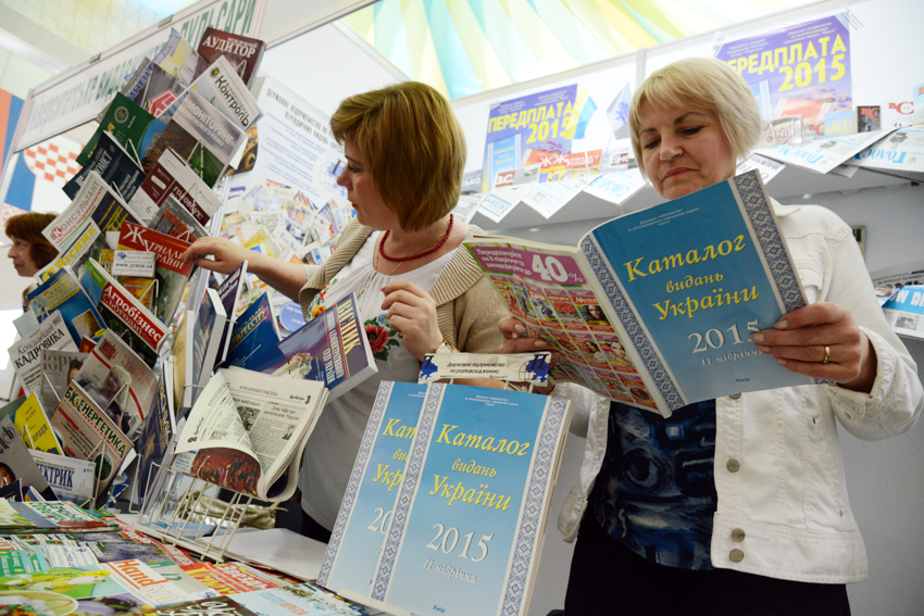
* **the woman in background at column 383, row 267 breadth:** 52.4 cm
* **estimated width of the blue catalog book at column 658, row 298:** 22.5 cm
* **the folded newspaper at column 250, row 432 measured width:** 23.6 cm
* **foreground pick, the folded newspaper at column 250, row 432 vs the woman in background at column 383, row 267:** The folded newspaper
